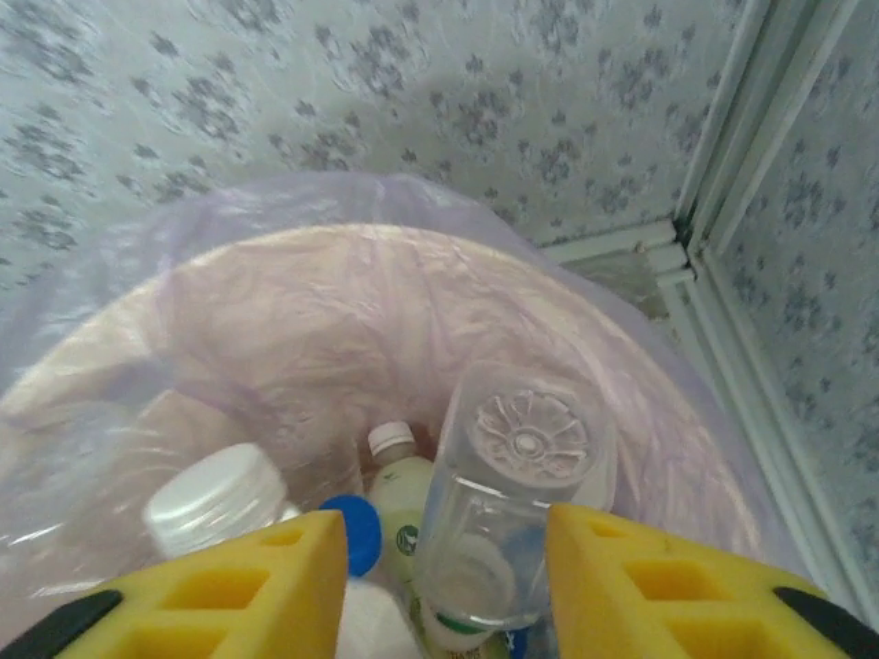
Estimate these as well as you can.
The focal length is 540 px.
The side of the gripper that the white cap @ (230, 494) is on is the left.
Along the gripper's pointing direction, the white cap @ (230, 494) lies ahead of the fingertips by six centimetres.
